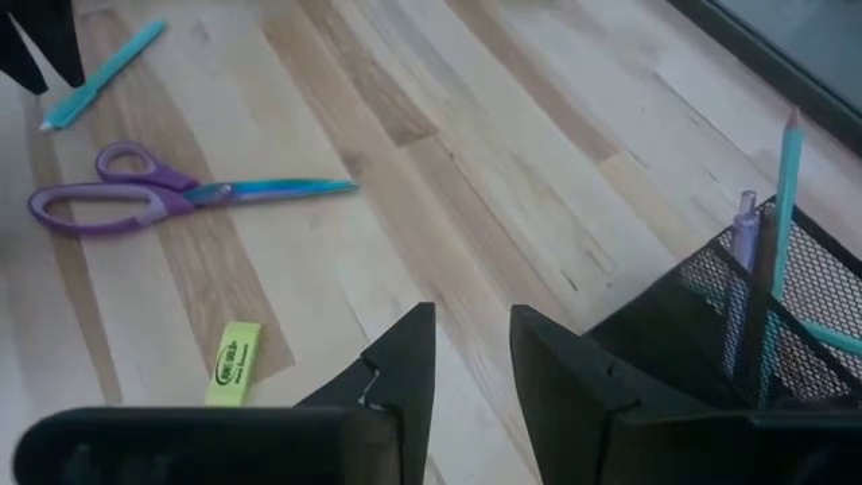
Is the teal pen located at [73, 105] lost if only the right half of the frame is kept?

yes

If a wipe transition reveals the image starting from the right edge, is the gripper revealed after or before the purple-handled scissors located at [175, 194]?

before

